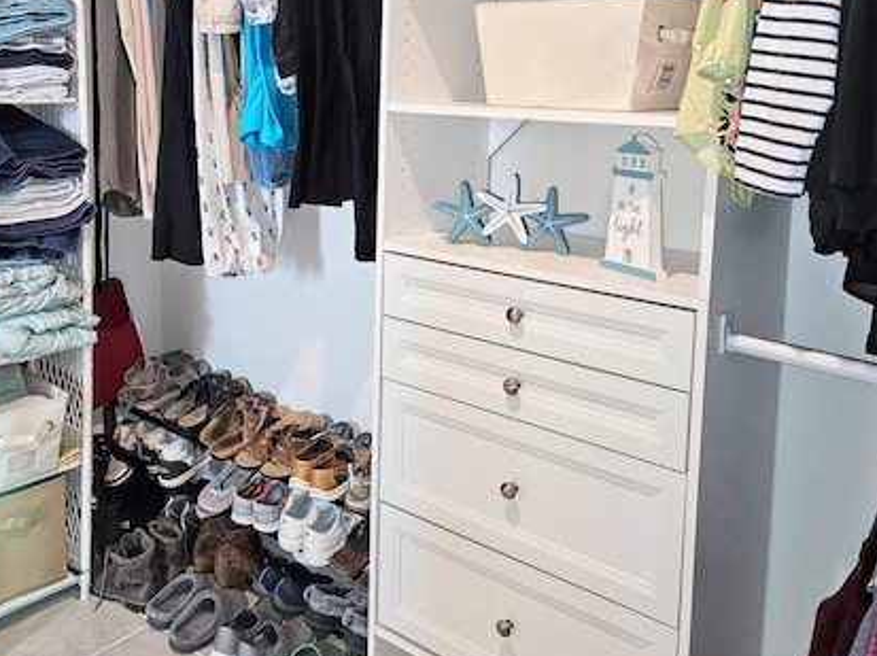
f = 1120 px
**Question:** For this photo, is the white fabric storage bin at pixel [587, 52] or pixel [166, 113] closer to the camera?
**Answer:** The white fabric storage bin at pixel [587, 52]

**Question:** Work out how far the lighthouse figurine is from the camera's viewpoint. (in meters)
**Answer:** Approx. 1.94 metres

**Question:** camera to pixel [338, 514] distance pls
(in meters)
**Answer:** Approx. 2.50 metres

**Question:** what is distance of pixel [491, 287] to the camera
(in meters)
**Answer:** Approx. 2.02 metres

